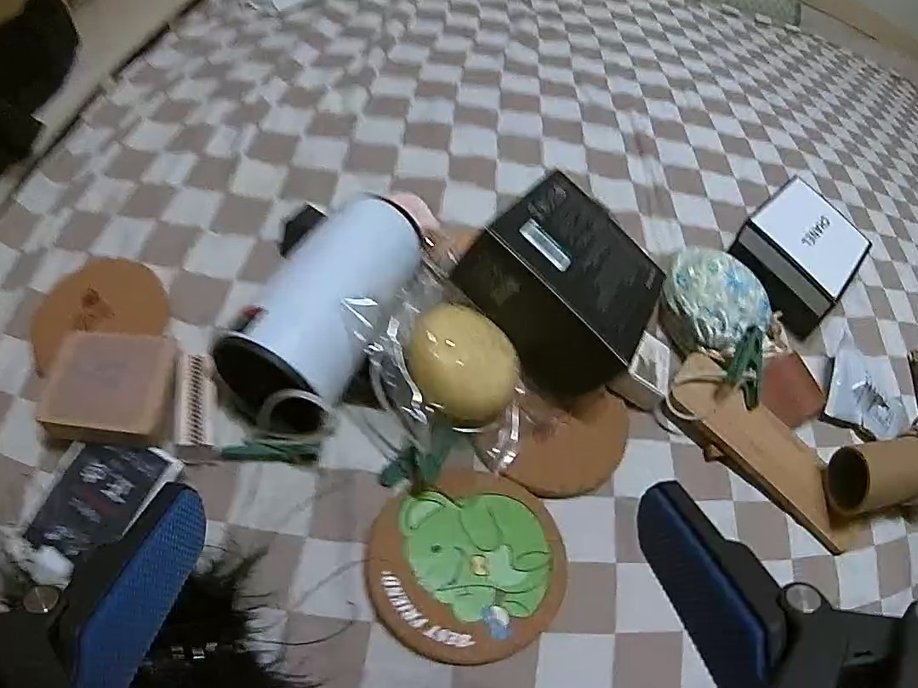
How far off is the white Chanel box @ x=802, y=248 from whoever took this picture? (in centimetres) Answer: 30.5 centimetres.
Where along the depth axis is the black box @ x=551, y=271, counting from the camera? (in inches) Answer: 9.9 inches.
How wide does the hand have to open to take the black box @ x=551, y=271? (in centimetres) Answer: 9.8 centimetres.
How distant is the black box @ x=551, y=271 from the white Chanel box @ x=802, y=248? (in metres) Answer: 0.228 metres.
